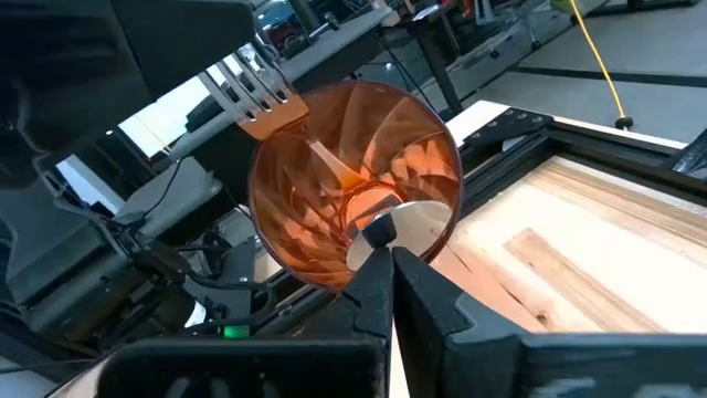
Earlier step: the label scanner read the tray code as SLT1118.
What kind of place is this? It looks like a cluttered indoor workshop or lab with a wooden work surface.
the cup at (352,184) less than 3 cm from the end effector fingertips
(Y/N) N
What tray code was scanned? SLT1118
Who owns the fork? Can't tell from the photo.
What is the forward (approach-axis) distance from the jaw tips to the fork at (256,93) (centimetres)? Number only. 5.0
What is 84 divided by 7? 12
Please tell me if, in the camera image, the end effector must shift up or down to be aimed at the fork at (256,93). up
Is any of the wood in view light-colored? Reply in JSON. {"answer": "yes"}
